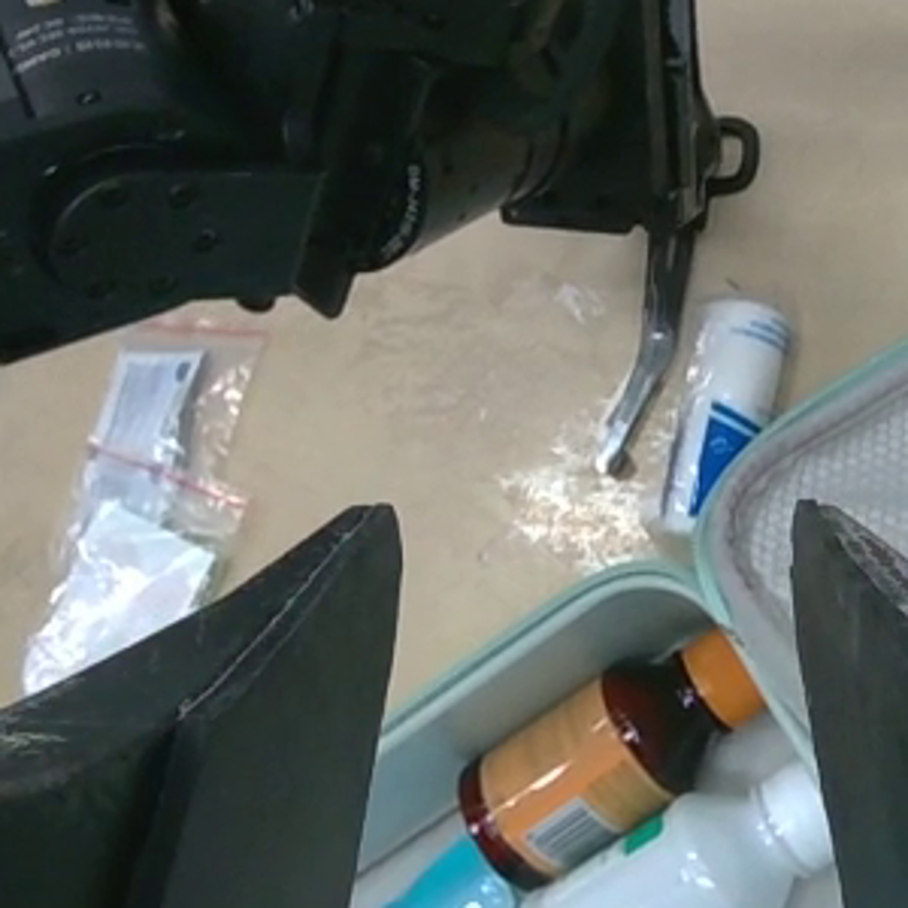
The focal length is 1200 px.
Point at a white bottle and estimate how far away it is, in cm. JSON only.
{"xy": [682, 900], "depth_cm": 32.9}
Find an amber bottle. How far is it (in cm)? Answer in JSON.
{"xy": [591, 779], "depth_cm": 35.2}
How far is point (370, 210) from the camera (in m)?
0.282
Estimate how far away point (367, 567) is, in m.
0.129
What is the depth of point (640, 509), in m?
0.429
